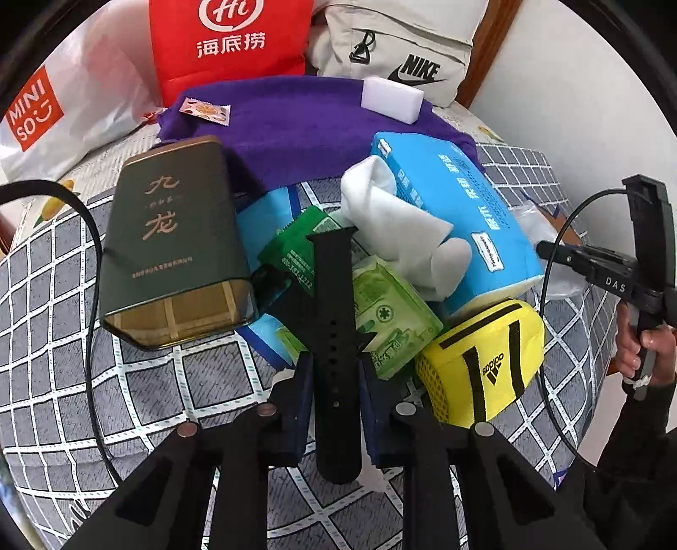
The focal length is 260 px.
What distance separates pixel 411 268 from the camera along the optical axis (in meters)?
0.143

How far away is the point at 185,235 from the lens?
104 mm

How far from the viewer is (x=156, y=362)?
0.423 ft

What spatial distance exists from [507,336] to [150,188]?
24.3 cm

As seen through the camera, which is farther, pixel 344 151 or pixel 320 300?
pixel 344 151

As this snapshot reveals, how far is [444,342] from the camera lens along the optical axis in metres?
0.138

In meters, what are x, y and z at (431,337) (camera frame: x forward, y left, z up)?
(0.128, -0.052, -0.023)

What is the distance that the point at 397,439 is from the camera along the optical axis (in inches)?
2.71

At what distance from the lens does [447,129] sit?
0.268 metres

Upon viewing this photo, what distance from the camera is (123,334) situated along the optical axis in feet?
0.337

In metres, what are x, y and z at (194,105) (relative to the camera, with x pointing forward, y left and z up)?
(0.220, 0.170, 0.231)

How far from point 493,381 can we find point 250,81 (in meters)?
0.428

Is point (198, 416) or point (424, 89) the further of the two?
point (424, 89)

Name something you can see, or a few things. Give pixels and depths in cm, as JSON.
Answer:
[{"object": "white sock", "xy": [398, 229], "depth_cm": 14.0}, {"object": "blue tissue pack", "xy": [461, 207], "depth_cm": 15.1}, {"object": "black rubber watch strap", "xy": [334, 322], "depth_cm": 12.2}, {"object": "dark green tin", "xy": [169, 250], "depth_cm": 9.9}]

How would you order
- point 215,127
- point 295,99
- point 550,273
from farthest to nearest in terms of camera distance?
point 295,99
point 215,127
point 550,273

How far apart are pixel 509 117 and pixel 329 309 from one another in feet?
2.504

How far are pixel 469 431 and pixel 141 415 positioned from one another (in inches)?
6.51

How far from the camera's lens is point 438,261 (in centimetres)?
12.1
